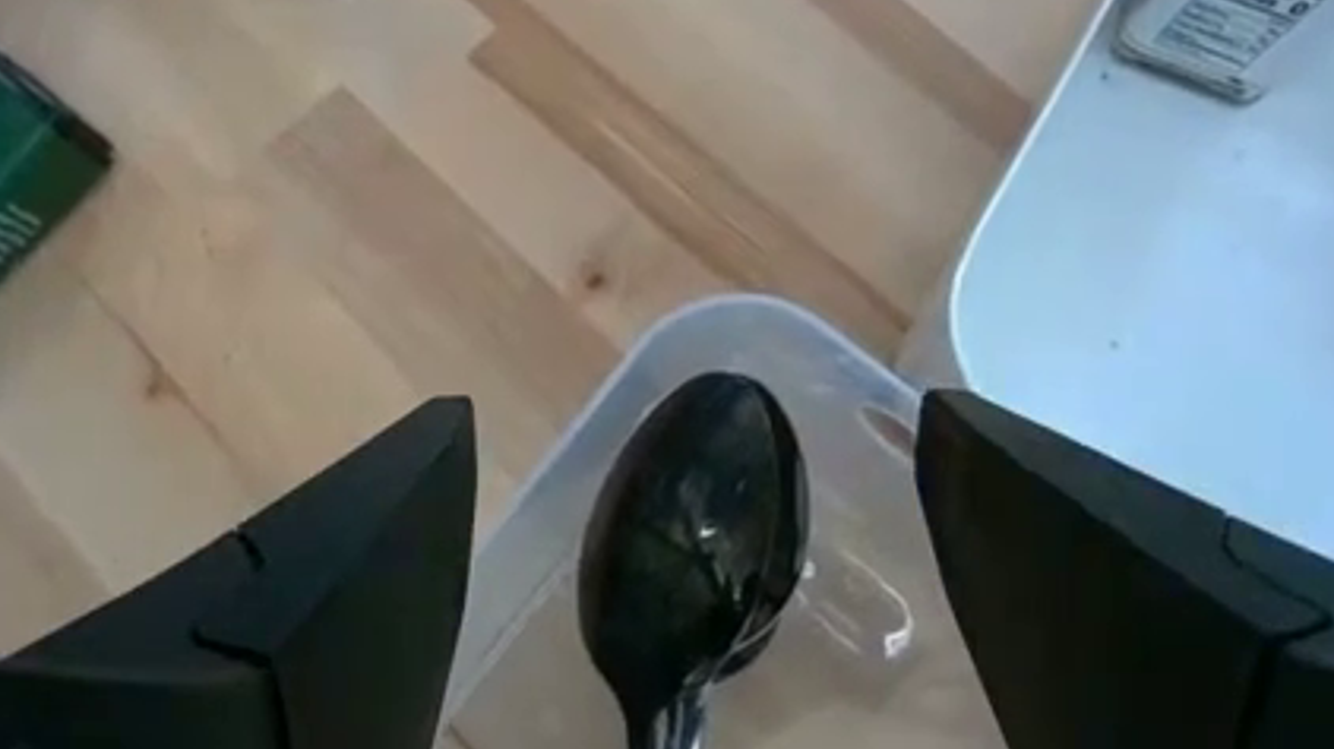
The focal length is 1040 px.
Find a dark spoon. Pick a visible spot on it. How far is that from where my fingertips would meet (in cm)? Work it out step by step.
Where the fingertips would meet: pixel (723, 453), depth: about 10.9 cm
Dark spoon: pixel (700, 516), depth: about 20.1 cm
Forward = object depth - fingertip depth = 20.1 - 10.9 = 9.2 cm
Right of the fingertips: about 0.5 cm
Down from the fingertips: about 2.8 cm
Distance = sqrt(forward^2 + right^2 + down^2) = sqrt(9.2^2 + 0.5^2 + 2.8^2) = 9.6 cm
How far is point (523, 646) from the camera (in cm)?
25.2
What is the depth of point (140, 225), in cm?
28.3
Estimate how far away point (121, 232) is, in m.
0.283
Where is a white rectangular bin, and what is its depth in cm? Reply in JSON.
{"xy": [1291, 292], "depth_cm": 27.0}
